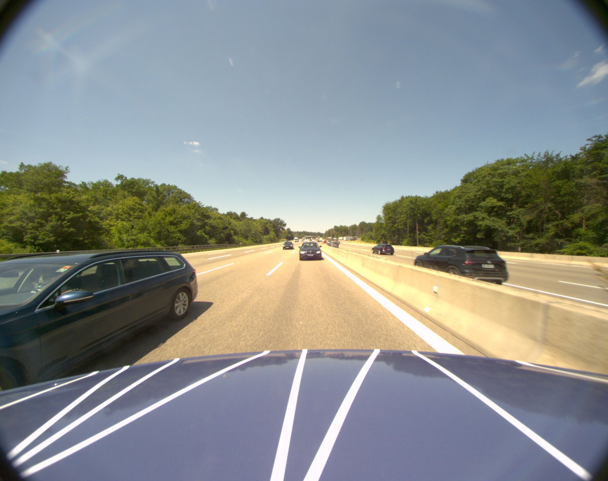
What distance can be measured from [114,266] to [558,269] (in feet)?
31.8

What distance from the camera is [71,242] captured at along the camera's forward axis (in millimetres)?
21793

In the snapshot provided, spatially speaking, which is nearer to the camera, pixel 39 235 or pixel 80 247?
pixel 39 235

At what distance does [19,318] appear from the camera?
7.17 feet

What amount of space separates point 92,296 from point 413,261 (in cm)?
2169

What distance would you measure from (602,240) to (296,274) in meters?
58.2

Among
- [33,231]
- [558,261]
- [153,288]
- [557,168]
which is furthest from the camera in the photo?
[557,168]

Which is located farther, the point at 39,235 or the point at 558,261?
the point at 39,235

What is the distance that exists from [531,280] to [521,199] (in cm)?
6411

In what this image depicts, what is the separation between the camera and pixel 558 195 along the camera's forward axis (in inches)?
1819

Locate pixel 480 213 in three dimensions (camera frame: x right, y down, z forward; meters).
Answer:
(40.24, -6.77, 49.02)

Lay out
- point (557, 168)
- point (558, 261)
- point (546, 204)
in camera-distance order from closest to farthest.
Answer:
point (558, 261), point (557, 168), point (546, 204)

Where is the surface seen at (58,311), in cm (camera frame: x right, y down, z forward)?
(-263, 73, 227)

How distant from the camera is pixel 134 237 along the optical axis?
30961mm

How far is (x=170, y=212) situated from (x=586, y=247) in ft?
246

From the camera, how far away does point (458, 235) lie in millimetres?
69012

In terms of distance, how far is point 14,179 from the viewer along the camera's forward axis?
56.8 metres

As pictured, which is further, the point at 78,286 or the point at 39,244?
the point at 39,244

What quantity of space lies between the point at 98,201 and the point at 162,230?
20922mm

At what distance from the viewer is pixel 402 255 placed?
84.0 ft

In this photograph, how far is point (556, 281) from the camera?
5.44m

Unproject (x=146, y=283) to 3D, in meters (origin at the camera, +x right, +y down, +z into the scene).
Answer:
(-3.06, 0.79, 4.12)

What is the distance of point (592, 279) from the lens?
2484 mm
